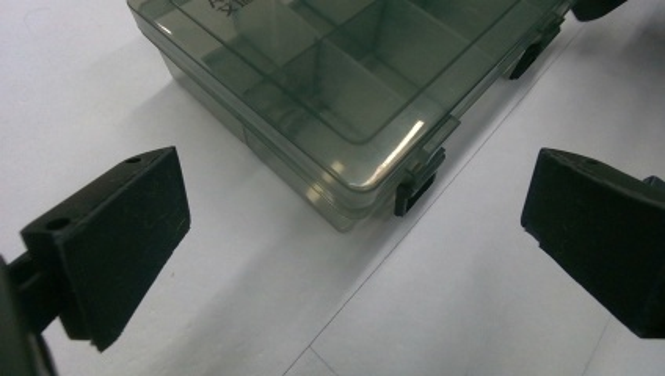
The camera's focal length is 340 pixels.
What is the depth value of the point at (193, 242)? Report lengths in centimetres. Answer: Around 14.8 centimetres.
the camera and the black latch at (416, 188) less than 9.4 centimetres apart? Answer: Nope.
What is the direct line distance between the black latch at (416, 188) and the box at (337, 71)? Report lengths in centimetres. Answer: It's about 6.1 centimetres.
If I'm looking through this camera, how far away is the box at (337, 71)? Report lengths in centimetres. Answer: The camera is 14.9 centimetres from the box at (337, 71).
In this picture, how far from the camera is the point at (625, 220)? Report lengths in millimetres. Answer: Somewhere near 65 millimetres.
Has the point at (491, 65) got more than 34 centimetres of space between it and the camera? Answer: Nope.
